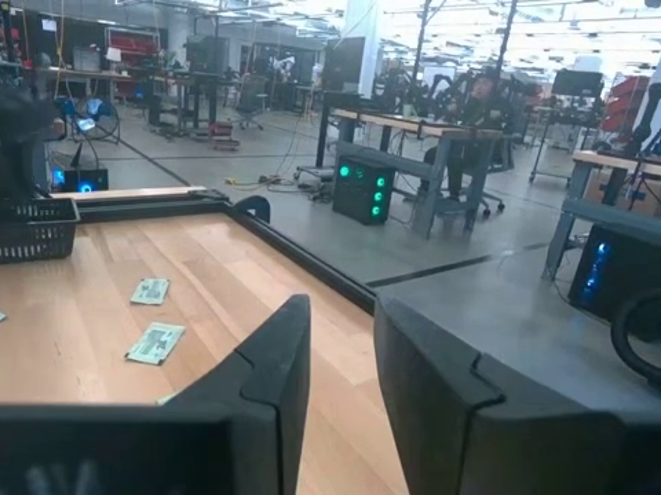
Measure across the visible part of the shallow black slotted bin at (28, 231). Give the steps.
Actual span ≈ 7.2 cm
Opposite edges: (3, 203), (5, 262)
Span in the image = √((5 − 3)² + (262 − 203)²) = 59 px
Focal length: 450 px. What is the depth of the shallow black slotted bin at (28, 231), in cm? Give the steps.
Depth = focal length × actual span / span in the image = 450 × 7.2 / 59 = 54.9 cm
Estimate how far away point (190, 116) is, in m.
4.708
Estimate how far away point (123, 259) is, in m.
0.595
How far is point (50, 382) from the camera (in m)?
0.359
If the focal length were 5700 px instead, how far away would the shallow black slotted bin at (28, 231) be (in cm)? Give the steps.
Depth = focal length × actual span / span in the image = 5700 × 7.2 / 59 = 695.6 cm
